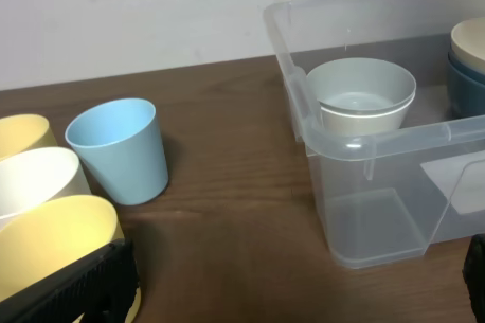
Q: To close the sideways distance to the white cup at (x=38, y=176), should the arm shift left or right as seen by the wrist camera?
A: left
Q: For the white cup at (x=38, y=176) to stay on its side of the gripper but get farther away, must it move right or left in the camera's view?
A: left
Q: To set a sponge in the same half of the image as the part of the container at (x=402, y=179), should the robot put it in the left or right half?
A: right
